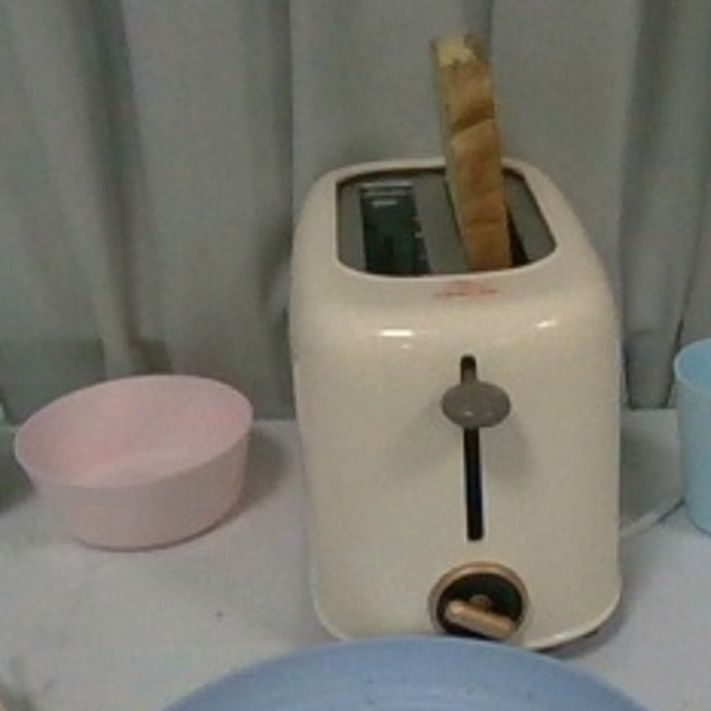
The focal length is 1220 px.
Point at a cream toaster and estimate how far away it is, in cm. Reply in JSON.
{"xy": [459, 395], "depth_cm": 43.6}
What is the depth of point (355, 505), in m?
0.48
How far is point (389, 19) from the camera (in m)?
0.57
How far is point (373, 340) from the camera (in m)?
0.45
